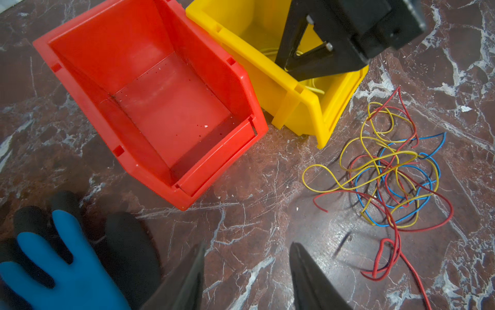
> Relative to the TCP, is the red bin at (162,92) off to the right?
no
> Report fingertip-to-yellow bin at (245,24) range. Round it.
approximately 27 centimeters
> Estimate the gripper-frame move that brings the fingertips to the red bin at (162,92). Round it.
11 centimeters left, 5 centimeters up and 17 centimeters forward
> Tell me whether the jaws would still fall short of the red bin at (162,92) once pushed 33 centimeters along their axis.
no
